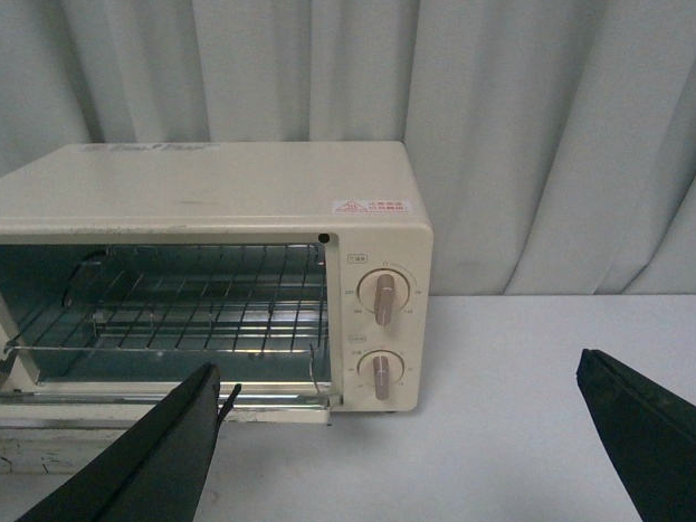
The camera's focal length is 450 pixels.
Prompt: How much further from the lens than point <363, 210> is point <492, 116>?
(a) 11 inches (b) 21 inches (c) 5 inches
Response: (c) 5 inches

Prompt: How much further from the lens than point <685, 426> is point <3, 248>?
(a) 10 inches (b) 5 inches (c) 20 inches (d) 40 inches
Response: (a) 10 inches

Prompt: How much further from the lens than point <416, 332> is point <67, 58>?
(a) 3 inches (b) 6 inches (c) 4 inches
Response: (c) 4 inches

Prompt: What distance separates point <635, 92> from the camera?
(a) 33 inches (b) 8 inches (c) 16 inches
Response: (c) 16 inches

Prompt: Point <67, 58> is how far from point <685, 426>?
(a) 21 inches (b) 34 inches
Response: (a) 21 inches

